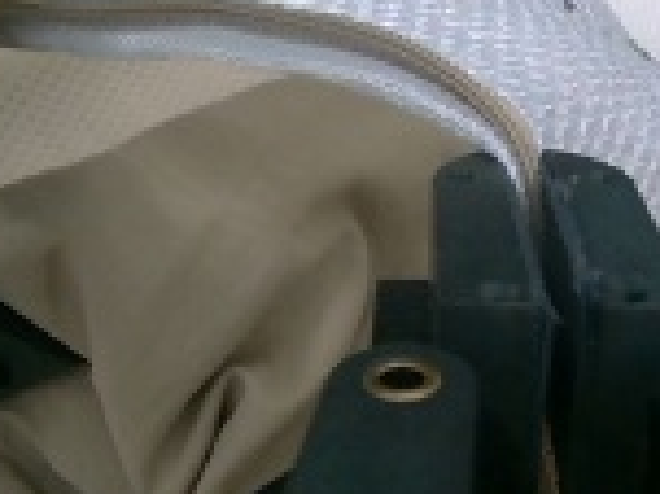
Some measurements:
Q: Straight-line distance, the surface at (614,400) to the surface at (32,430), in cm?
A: Around 15 cm
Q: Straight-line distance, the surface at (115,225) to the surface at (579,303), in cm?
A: Around 12 cm
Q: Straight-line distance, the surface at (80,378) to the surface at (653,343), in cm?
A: Around 14 cm
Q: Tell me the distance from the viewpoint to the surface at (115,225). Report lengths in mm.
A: Around 187 mm
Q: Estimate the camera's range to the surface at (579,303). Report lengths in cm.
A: Around 8 cm
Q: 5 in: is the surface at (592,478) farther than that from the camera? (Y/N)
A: N
